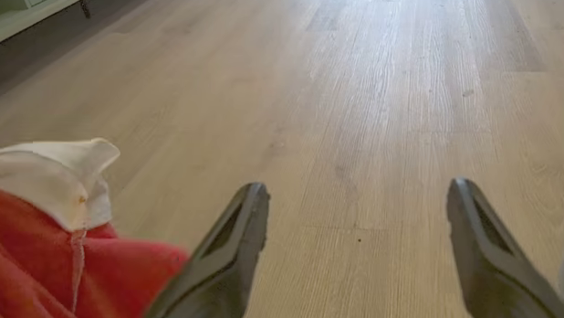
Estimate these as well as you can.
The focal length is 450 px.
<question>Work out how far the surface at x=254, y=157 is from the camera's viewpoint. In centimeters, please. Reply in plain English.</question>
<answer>The camera sees the surface at x=254, y=157 at a depth of 97.6 cm.</answer>
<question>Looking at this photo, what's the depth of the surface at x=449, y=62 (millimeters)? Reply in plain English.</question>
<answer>The surface at x=449, y=62 appears at a camera distance of 1180 mm.</answer>
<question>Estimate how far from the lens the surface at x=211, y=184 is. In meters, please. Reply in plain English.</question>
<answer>The camera sees the surface at x=211, y=184 at a depth of 0.928 m.</answer>
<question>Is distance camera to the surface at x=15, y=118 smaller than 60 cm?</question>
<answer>No.</answer>
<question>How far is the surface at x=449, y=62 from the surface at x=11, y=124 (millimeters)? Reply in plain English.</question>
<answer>The surface at x=449, y=62 and the surface at x=11, y=124 are 1165 mm apart.</answer>
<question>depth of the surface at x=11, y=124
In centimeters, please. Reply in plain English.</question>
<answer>The camera is separated from the surface at x=11, y=124 by 126.1 cm.</answer>
